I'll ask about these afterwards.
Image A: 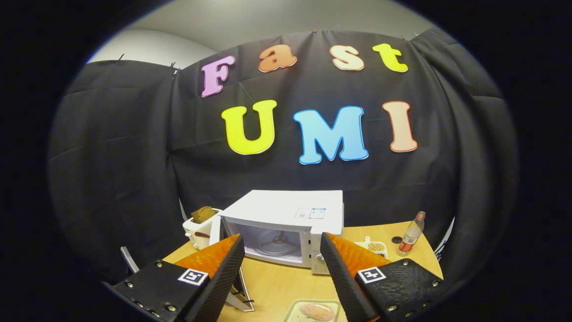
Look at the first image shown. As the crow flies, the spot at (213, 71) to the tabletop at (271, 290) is 51.5 in.
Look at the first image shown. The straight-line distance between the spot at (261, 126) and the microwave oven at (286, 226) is 23.1 in.
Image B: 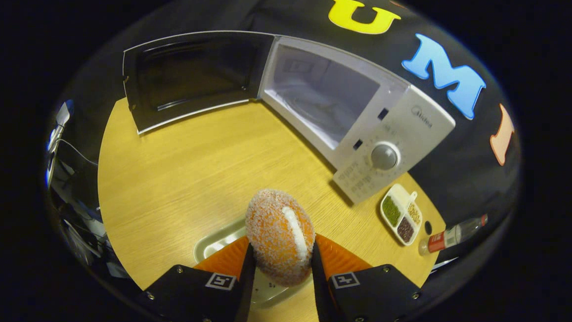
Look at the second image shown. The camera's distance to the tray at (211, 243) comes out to 6.1 in.
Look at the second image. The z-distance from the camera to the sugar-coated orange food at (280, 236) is 4.0 in.
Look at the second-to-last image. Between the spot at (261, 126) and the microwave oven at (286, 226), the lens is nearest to the microwave oven at (286, 226).
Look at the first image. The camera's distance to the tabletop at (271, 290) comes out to 12.5 in.
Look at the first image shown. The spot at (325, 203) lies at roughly 19.8 in from the camera.
